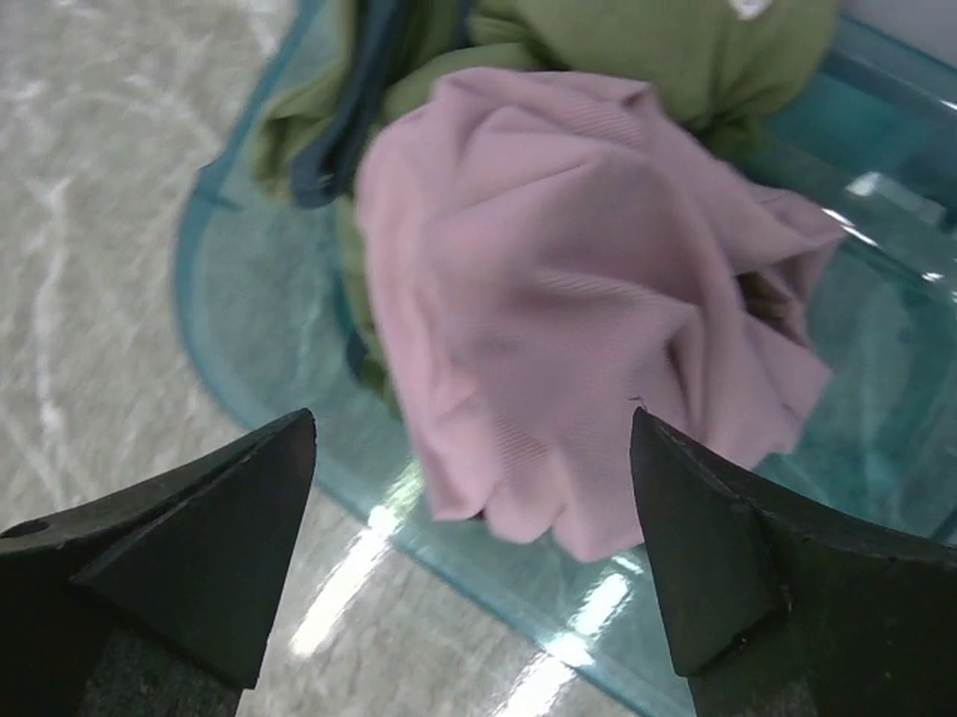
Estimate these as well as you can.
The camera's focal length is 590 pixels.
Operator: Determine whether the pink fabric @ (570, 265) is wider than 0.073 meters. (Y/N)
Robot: Y.
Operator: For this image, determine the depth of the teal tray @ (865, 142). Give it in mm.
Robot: Depth: 242 millimeters.
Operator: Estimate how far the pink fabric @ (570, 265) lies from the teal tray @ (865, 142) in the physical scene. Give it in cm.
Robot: Estimated: 15.7 centimeters.
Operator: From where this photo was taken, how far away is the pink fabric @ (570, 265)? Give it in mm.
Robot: Approximately 181 millimeters.
